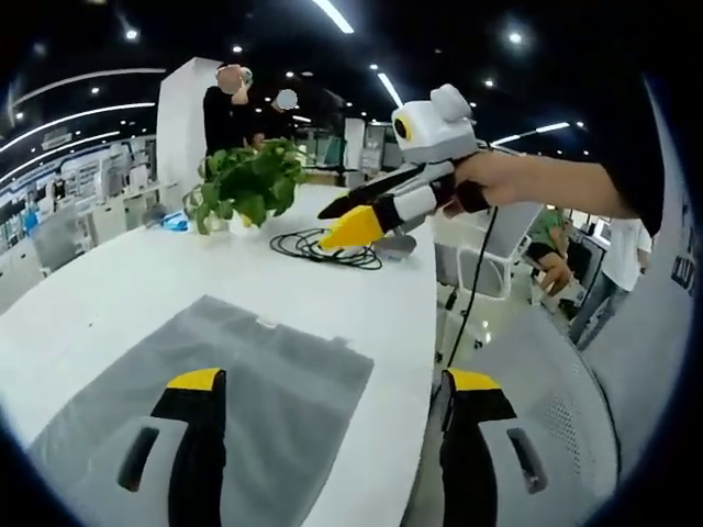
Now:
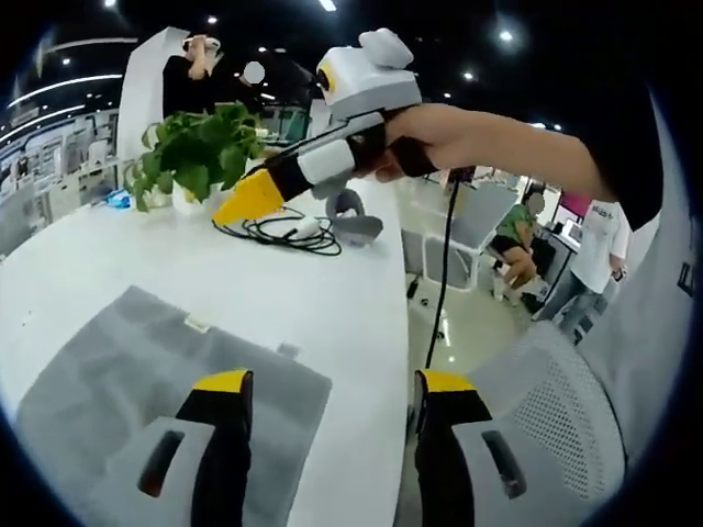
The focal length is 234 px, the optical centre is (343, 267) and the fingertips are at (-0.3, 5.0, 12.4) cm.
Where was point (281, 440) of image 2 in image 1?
[333, 403]
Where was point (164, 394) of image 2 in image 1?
[241, 372]
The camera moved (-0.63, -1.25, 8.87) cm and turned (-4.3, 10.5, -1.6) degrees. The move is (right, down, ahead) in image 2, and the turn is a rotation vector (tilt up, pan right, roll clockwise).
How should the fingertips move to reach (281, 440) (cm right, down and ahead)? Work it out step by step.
Same point in image 1: (333, 403)
Lens distortion: too large to triangulate
Depth by eye ~ 16.1 cm
Right of the camera ~ -5.5 cm
Down from the camera ~ 15.5 cm
Offset = (right, down, depth) - fingertips = (-5.5, 15.5, 16.1) - (-0.3, 5.0, 12.4) = (-5.2, 10.5, 3.7) cm
Would the fingertips close on that exact spot? no
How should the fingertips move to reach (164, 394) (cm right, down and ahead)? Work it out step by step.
Same point in image 1: (241, 372)
Lens distortion: too large to triangulate
Depth by eye ~ 15.5 cm
Right of the camera ~ -17.9 cm
Down from the camera ~ 12.7 cm
Offset = (right, down, depth) - fingertips = (-17.9, 12.7, 15.5) - (-0.3, 5.0, 12.4) = (-17.6, 7.7, 3.1) cm
Would the fingertips close on that exact spot? no
